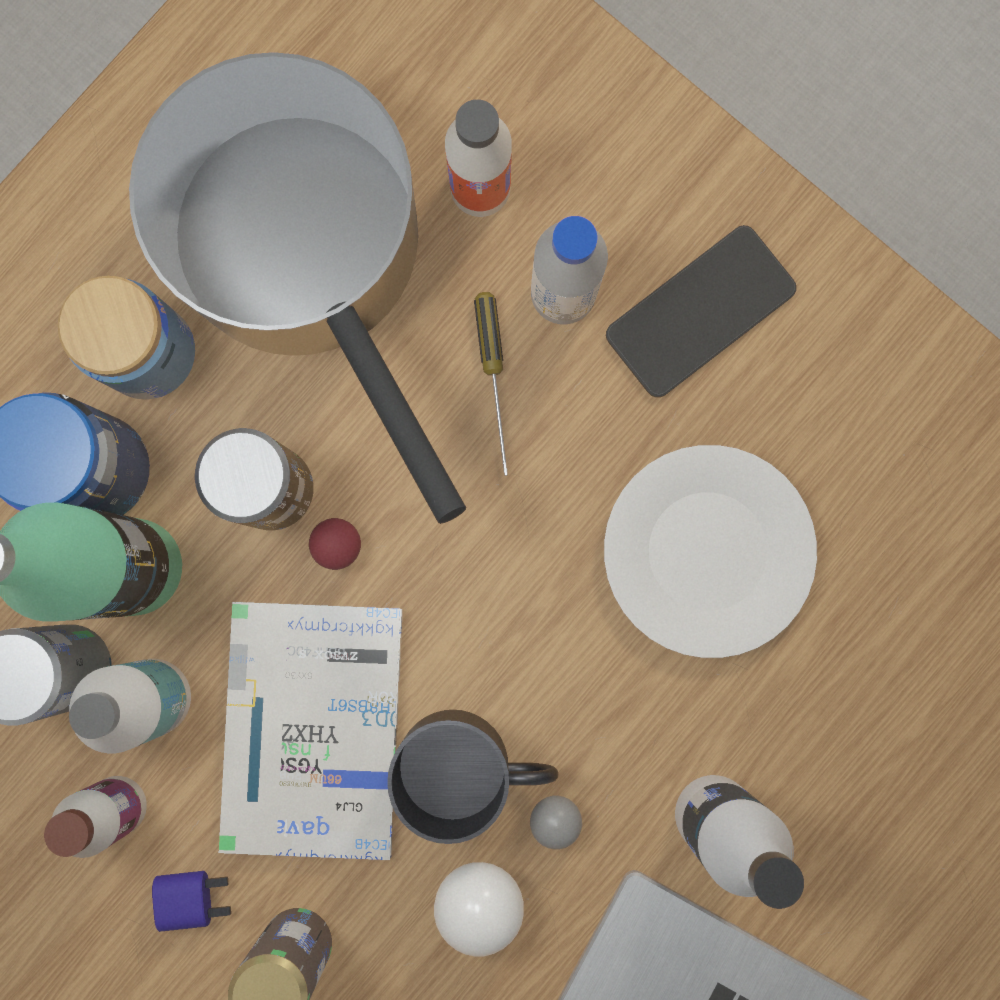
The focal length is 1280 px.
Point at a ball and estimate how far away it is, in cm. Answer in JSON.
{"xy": [334, 543], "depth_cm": 96.1}
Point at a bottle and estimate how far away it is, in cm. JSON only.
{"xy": [479, 159], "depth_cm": 90.2}
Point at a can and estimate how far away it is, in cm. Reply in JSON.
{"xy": [45, 669], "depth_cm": 87.3}
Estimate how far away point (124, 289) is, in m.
0.906
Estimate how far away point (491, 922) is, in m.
0.917
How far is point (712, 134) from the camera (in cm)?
102.4
